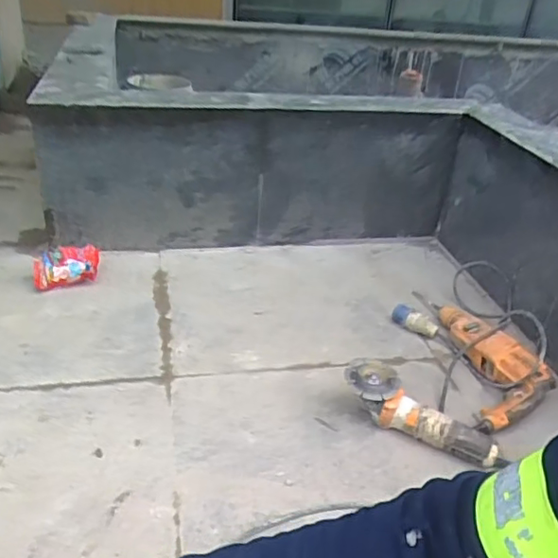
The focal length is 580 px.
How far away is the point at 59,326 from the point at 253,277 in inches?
20.73

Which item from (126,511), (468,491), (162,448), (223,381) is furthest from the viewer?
(223,381)

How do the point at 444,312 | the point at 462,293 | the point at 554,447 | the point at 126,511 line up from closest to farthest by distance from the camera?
the point at 554,447
the point at 126,511
the point at 444,312
the point at 462,293

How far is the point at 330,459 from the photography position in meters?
1.060

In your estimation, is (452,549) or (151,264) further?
(151,264)

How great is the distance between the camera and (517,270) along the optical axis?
1467 millimetres

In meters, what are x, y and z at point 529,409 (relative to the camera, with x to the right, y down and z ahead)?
(0.497, 0.258, 1.149)

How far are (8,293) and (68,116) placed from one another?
0.469 metres

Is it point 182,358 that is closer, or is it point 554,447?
point 554,447

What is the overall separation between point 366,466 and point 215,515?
29.0 cm

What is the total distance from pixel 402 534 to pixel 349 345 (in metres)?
1.038

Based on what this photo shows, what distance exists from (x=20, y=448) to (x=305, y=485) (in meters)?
0.508

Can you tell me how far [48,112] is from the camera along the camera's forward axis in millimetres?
1430

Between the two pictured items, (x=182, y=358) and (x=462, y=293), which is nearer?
(x=182, y=358)

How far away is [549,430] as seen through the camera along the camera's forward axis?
3.727 ft

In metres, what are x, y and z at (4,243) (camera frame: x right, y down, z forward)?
(-0.821, -0.106, 1.729)

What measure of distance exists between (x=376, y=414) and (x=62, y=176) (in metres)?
1.028

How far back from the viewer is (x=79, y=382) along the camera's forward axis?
1201 millimetres

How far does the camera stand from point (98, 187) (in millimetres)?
1580

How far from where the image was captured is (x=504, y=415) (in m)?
1.128

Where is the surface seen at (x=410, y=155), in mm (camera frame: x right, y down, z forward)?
(404, -378, 1770)

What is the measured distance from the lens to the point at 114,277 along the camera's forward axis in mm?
1519

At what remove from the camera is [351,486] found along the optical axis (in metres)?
1.008
